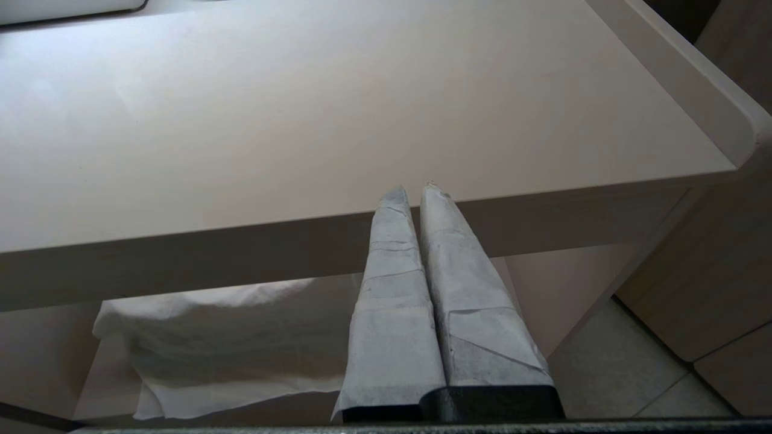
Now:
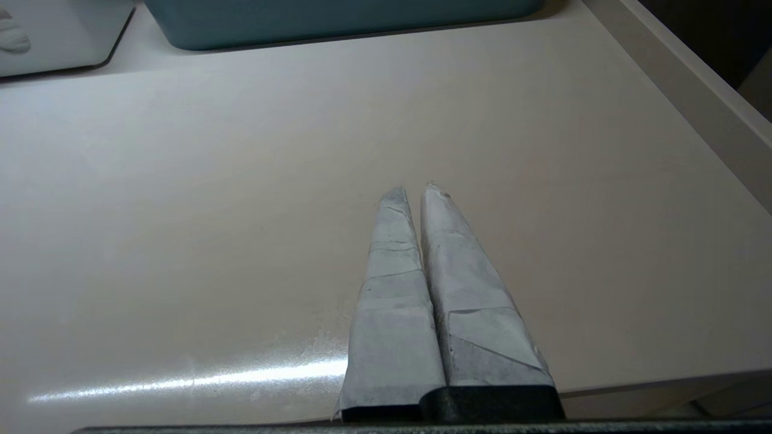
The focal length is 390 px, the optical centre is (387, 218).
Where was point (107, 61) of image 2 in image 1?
[143, 6]
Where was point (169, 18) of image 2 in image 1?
out of view
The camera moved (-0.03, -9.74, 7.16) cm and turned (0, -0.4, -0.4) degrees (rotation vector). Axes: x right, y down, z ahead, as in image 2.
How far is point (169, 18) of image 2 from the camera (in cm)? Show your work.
Match in image 1: out of view, so can't triangulate
Estimated depth ≈ 35.5 cm
